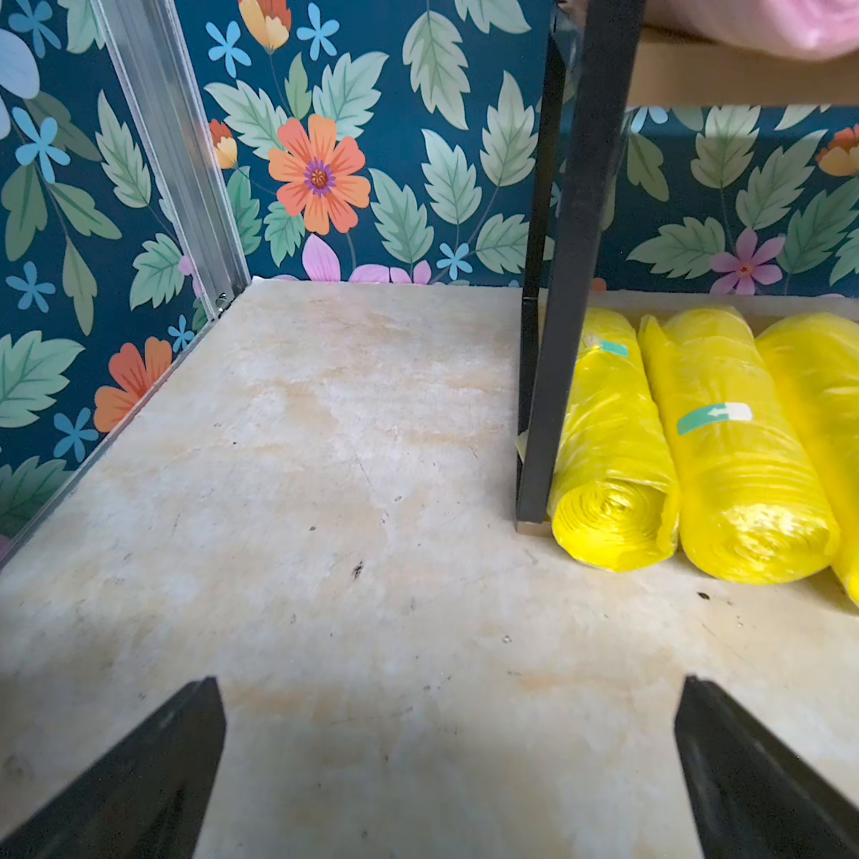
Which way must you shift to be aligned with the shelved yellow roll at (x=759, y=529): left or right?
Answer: right
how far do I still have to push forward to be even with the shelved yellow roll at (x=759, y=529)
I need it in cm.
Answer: 8
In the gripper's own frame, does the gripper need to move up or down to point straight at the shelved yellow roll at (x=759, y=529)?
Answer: down
